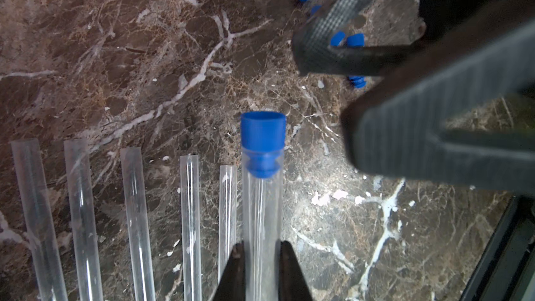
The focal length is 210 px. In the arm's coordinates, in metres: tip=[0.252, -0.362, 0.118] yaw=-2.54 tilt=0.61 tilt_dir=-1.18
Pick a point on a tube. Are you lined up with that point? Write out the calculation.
Tube: pixel (25, 148)
Spot straight below the gripper: (242, 205)
Offset right in the picture ≈ -0.177 m
Offset up in the picture ≈ 0.048 m
Picture right, in the arm's axes = (cos(yaw), sin(yaw)) = (cos(-2.54), sin(-2.54)) = (-0.824, -0.566)
Picture up, in the arm's axes = (-sin(yaw), cos(yaw)) = (0.566, -0.824)
Move = offset right × picture right + offset up × picture up = -0.177 × (-0.824, -0.566) + 0.048 × (0.566, -0.824) = (0.173, 0.061) m
New position = tip + move = (0.252, -0.362) + (0.173, 0.061) = (0.425, -0.301) m
Length of the move = √(0.173² + 0.061²) = 0.183 m
Lined up (within 0.02 m)? 0.183 ≥ 0.02, so no
